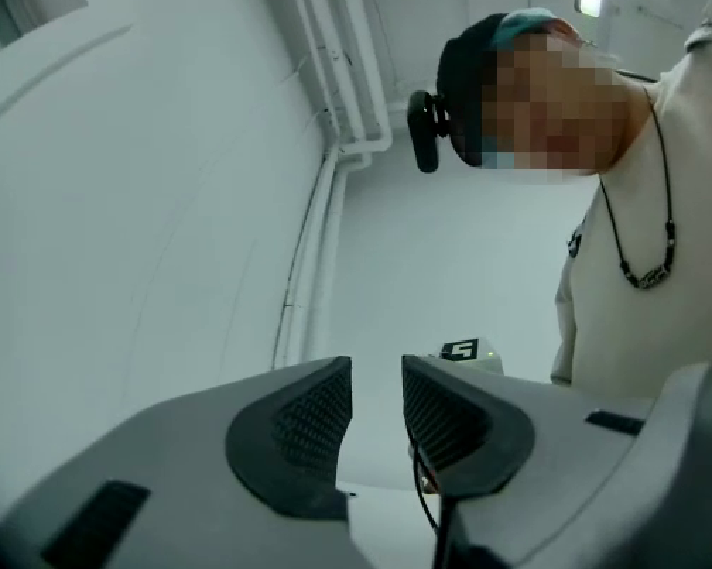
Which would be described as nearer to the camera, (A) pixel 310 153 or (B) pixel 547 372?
(B) pixel 547 372

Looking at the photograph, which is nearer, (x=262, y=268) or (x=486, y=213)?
(x=262, y=268)

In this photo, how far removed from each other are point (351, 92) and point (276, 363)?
151.8 cm

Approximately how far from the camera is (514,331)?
2.688 ft

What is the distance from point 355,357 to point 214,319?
61.5 centimetres

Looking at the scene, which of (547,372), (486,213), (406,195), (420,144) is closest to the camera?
(420,144)

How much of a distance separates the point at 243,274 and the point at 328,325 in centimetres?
50.5

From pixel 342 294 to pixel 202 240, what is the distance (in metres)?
0.711

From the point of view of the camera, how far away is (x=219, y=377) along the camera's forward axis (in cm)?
55.9

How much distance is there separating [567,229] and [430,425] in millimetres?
1512

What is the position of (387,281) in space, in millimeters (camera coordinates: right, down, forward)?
(163, -13, 1089)

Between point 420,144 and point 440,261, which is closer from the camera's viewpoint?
point 420,144

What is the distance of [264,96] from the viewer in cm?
72.1

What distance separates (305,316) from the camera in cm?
92.9

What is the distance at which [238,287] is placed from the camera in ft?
2.188

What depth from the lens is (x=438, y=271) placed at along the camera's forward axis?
103.8 cm

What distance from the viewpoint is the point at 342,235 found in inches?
50.95

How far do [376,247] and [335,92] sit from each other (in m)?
1.056

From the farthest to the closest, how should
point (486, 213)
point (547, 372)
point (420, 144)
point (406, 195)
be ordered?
point (406, 195) → point (486, 213) → point (547, 372) → point (420, 144)

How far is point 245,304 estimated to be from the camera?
0.691 meters

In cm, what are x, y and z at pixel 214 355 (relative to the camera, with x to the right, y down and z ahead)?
(-40.3, 20.7, 55.3)

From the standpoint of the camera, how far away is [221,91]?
50.6cm

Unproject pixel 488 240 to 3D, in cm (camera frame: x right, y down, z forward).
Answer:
(73.0, -23.1, 102.8)
